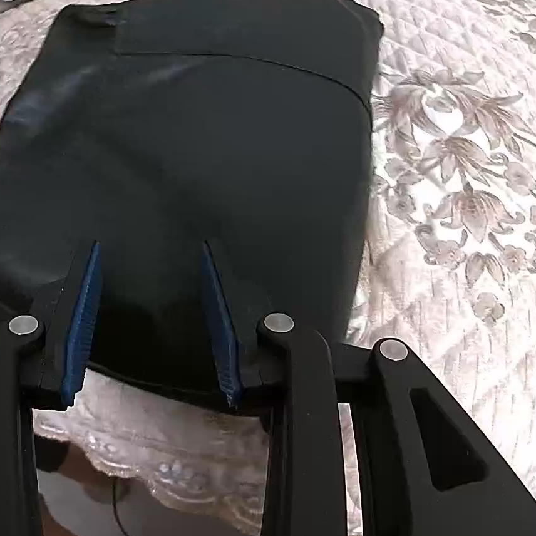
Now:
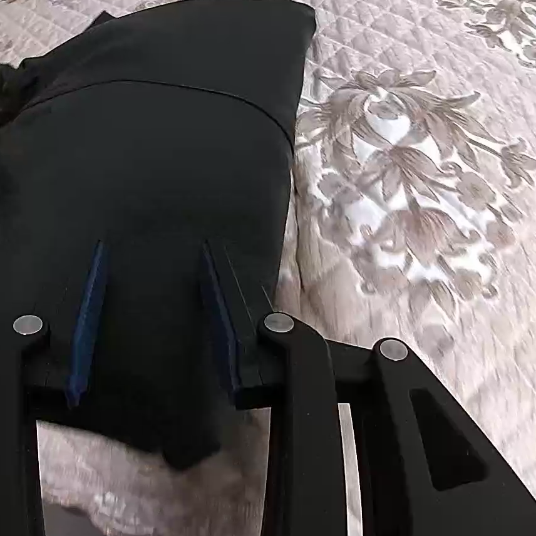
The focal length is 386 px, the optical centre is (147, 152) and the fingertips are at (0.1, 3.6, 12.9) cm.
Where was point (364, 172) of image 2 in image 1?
[424, 158]
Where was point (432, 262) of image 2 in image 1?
[484, 238]
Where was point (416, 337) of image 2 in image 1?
[471, 304]
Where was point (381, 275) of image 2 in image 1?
[441, 248]
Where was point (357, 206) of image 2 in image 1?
[419, 187]
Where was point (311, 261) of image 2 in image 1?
[379, 234]
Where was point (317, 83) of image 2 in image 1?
[379, 78]
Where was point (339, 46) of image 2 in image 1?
[396, 46]
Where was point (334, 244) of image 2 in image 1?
[399, 219]
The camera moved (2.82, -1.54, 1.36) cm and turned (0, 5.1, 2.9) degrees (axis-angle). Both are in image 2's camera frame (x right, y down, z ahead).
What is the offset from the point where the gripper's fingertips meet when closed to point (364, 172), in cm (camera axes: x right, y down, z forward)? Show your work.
In image 1: (424, 158)
Lens distortion: too large to triangulate
Depth ≈ 18.3 cm
Right of the camera ≈ 11.6 cm
Down from the camera ≈ 1.1 cm
Offset = (right, down, depth) − fingertips = (11.6, 1.1, 18.3) − (0.1, 3.6, 12.9) = (11.5, -2.5, 5.4) cm
Between the fingers? no
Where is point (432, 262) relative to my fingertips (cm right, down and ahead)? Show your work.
In image 1: (484, 238)
Lens distortion: too large to triangulate
Depth ≈ 13.4 cm
Right of the camera ≈ 12.9 cm
Down from the camera ≈ 5.0 cm
Offset = (right, down, depth) − fingertips = (12.9, 5.0, 13.4) − (0.1, 3.6, 12.9) = (12.8, 1.4, 0.5) cm
Between the fingers? no
